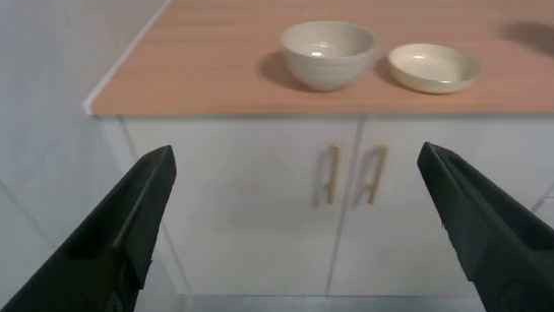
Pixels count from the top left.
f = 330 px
**Any idea how far the point at (397,263) is from the shallow cream dish @ (433,67)? A rough figure will do. Don't use digits.**
fifty centimetres

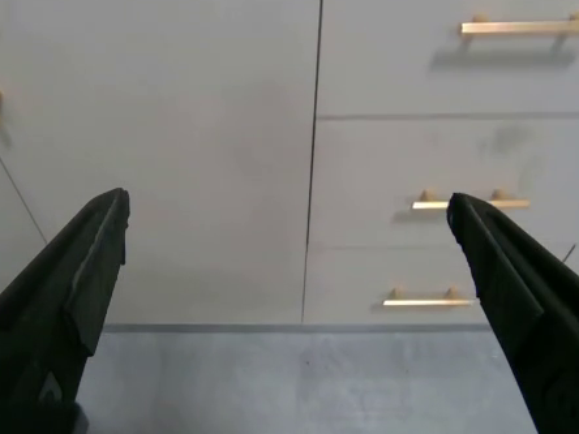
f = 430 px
**Any idea how far the cabinet door @ (158,137) is from the point at (557,48)? A rough figure will do. Don't use digits.**
forty-five centimetres

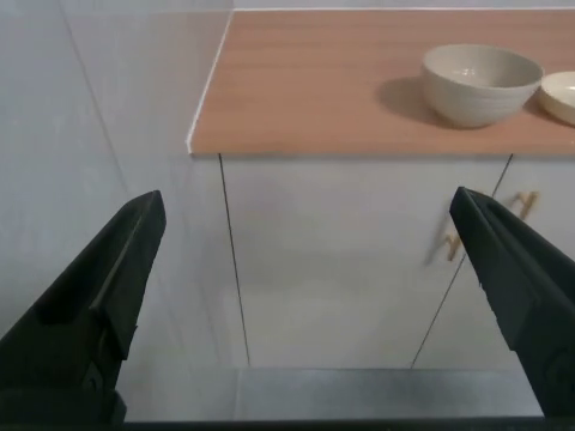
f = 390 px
**Any idea how far the point at (326,228) is from the point at (261,115)? A rough figure will do. Don't use digits.**
twenty centimetres

